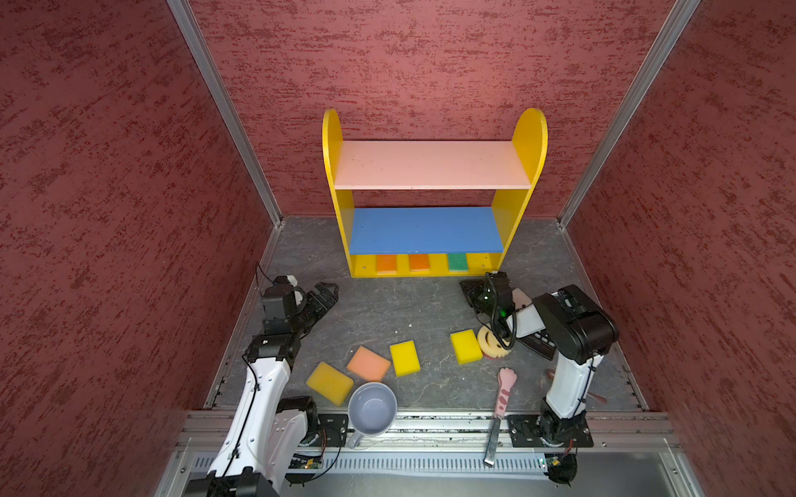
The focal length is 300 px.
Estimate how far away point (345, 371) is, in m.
0.842
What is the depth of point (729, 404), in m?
0.628
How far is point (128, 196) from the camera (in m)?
0.604
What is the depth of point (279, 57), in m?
0.809
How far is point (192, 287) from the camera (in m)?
0.777
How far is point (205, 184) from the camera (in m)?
0.836
